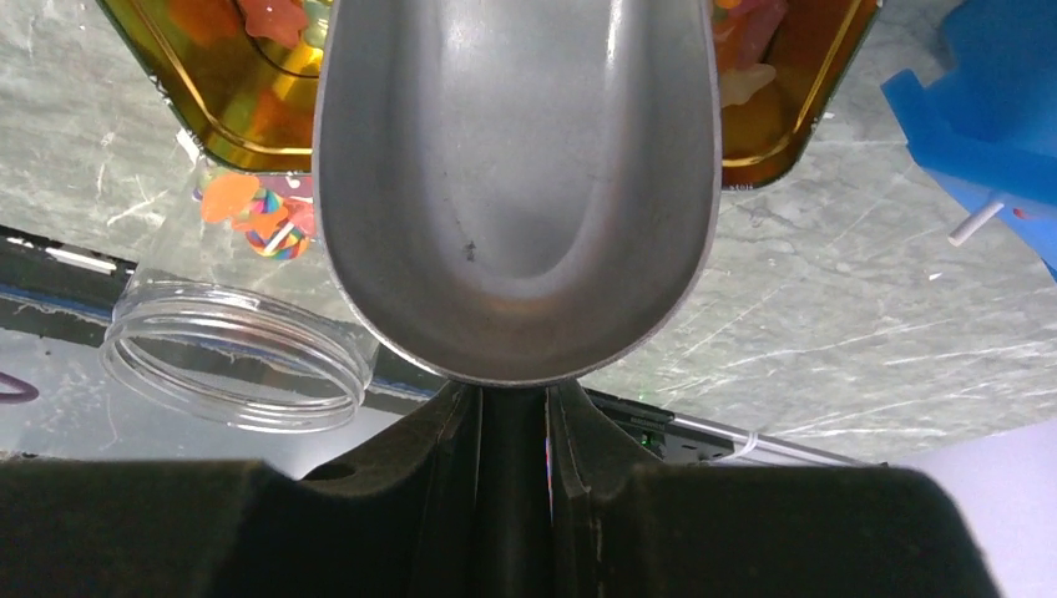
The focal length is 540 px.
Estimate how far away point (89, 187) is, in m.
0.249
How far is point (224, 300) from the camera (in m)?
0.164
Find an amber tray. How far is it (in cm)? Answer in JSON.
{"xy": [236, 81], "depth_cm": 16.3}
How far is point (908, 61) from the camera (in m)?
0.179
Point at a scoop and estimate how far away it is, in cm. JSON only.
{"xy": [515, 146], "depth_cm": 14.4}
